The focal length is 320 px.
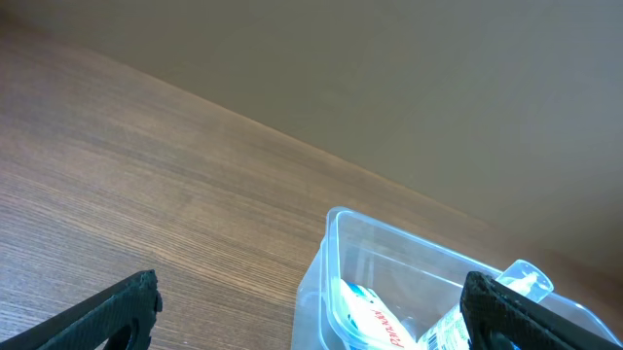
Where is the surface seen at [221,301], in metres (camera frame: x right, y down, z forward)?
(-0.079, 0.108, 0.271)

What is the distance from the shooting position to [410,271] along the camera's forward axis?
317 millimetres

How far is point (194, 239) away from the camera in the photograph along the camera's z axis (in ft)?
1.030

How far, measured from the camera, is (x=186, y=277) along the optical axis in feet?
0.905

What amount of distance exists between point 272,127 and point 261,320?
1.346 feet

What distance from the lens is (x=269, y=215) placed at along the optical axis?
1.302ft

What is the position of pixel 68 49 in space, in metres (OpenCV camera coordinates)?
(-0.410, -0.214, 0.525)

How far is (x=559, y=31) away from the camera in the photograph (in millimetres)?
503

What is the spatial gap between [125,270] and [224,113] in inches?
14.89

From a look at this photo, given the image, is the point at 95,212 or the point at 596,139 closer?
the point at 95,212

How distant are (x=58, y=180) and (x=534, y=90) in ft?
2.301

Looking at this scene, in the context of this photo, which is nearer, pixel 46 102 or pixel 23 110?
pixel 23 110

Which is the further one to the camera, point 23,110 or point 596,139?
point 596,139

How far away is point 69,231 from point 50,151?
12.0 cm

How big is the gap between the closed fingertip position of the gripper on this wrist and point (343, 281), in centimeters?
24.0

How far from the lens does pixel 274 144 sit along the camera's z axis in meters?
0.565

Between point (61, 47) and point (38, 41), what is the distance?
0.096 feet

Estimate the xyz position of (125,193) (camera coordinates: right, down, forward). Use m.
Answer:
(-0.193, 0.019, 0.323)

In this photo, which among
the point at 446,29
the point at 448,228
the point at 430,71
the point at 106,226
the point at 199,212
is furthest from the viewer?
the point at 448,228

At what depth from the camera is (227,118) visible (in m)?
0.572

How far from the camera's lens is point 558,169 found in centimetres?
62.5

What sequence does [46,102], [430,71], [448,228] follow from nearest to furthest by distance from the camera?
[46,102]
[430,71]
[448,228]

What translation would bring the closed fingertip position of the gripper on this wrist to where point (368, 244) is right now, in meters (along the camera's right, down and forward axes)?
(0.053, 0.031, 0.203)

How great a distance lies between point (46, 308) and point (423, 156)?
1.946 ft

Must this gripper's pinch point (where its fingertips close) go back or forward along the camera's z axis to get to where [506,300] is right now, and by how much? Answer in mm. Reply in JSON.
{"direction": "back", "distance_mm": 21}

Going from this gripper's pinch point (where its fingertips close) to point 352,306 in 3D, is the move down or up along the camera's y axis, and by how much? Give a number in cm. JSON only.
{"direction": "down", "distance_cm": 7.5}

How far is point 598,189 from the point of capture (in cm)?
64.1
